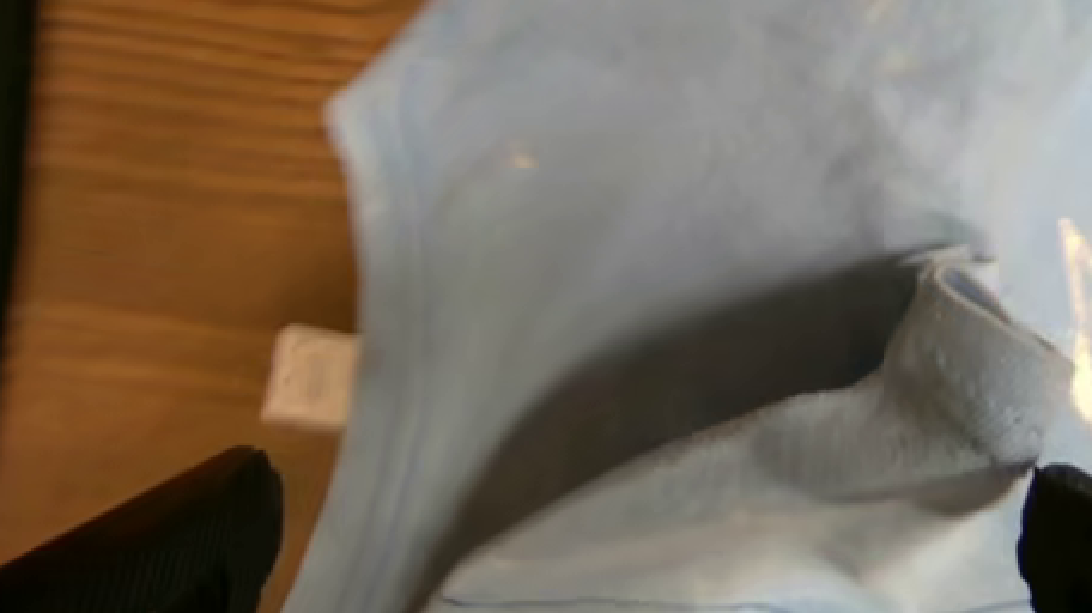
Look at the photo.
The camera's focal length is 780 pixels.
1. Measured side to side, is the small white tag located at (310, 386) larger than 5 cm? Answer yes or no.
No.
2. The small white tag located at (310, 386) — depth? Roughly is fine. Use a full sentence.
The photo places the small white tag located at (310, 386) at a depth of 23 cm.
